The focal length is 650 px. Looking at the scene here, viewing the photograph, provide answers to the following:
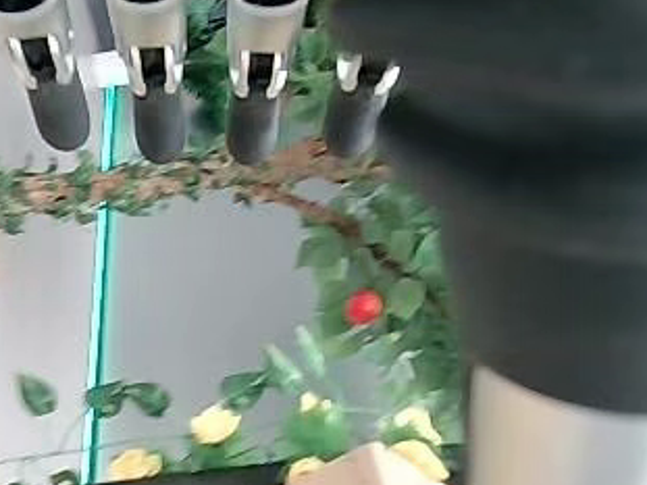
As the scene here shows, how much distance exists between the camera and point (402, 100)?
2.72 inches

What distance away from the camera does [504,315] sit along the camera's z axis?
0.067 metres

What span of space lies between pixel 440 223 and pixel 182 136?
137mm

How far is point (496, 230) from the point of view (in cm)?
6.4

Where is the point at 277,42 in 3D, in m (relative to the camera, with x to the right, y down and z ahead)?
(-0.011, -0.045, 0.159)

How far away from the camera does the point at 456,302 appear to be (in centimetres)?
7.3

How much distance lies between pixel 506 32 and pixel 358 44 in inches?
0.69

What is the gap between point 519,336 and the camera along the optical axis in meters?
0.067

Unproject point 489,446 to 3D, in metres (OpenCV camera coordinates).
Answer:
(0.019, 0.023, 0.075)

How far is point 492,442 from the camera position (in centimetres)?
7.5

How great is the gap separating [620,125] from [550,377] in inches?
0.96

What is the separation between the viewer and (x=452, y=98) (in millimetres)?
63

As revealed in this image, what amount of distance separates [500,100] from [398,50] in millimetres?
11

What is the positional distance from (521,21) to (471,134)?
1.0 cm

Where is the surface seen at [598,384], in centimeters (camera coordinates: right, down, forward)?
(2.6, 1.4, 6.4)

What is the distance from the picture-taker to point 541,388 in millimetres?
67

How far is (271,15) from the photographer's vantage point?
150 millimetres
